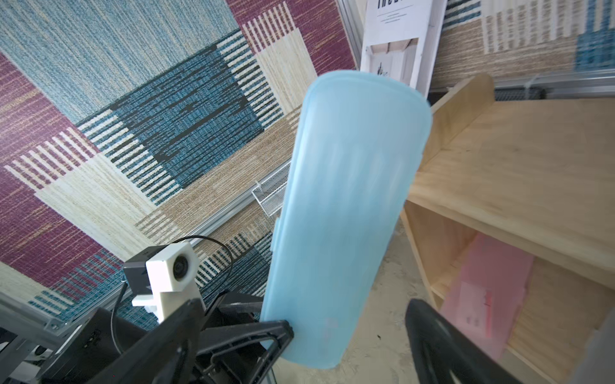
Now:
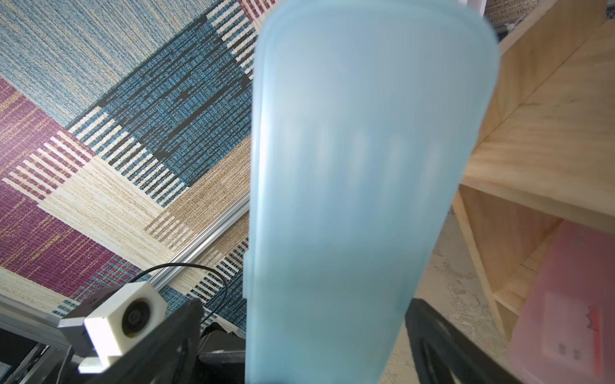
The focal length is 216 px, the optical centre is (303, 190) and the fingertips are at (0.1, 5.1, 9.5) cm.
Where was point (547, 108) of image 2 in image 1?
[454, 153]
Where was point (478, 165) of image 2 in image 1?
[414, 186]
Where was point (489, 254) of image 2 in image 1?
[426, 253]
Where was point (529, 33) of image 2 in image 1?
[446, 105]
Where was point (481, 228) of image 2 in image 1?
[419, 232]
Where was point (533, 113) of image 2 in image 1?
[447, 155]
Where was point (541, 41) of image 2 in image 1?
[453, 111]
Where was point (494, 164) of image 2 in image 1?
[422, 186]
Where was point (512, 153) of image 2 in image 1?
[433, 179]
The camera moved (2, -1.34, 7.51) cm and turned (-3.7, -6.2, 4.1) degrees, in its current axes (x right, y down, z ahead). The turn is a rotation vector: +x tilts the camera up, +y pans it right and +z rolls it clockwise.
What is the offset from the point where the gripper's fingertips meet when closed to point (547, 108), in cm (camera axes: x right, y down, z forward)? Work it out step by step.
Match in image 1: (454, 153)
Lens distortion: small
With the camera's turn undone = (454, 153) rotated by (3.7, 6.2, -4.1) degrees = (491, 122)
Parallax in x = 491 − 547 = -56 px
Pixels from centre = 491 − 303 = 188 px
Depth = (focal length × move right − pixels from centre × move ahead) ÷ parallax = (216 × 2 − 188 × 7.51) ÷ (-56) = (432 − 1411.88) ÷ (-56) = -979.88 ÷ (-56) = 17.5 cm
Right of the camera ≈ 19.8 cm
Down from the camera ≈ -6.2 cm
From the fingertips = (right, down, depth) − fingertips = (19.8, -6.2, 17.5) − (0.1, 5.1, 9.5) = (19.7, -11.3, 8.0) cm
Between the fingers? no
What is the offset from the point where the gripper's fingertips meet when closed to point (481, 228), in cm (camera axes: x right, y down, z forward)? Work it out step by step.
Match in image 1: (419, 232)
Lens distortion: small
With the camera's turn undone = (419, 232) rotated by (3.7, 6.2, -4.1) degrees = (452, 210)
Parallax in x = 452 − 481 = -29 px
Pixels from centre = 452 − 303 = 149 px
Depth = (focal length × move right − pixels from centre × move ahead) ÷ parallax = (216 × 2 − 149 × 7.51) ÷ (-29) = (432 − 1118.99) ÷ (-29) = -686.99 ÷ (-29) = 23.7 cm
Right of the camera ≈ 19.6 cm
Down from the camera ≈ 4.0 cm
From the fingertips = (right, down, depth) − fingertips = (19.6, 4.0, 23.7) − (0.1, 5.1, 9.5) = (19.5, -1.1, 14.2) cm
Between the fingers? no
